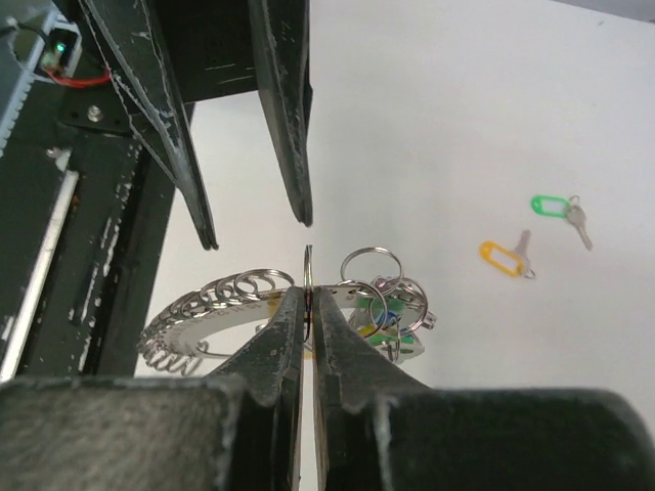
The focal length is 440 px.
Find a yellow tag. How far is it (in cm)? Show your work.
Position in the image: (495, 255)
Opposite edges: (480, 246), (522, 271)
Apparent size = √((522 - 480)² + (271 - 246)²) = 49 px
Real size ≈ 5.1 cm
Distance from the camera = focal length · real size / apparent size = 440 · 5.1 / 49 = 45.8 cm
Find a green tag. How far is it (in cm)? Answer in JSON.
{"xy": [550, 205], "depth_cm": 49.0}
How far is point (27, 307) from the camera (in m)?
0.359
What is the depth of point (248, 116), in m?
0.465
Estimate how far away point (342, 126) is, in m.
0.480
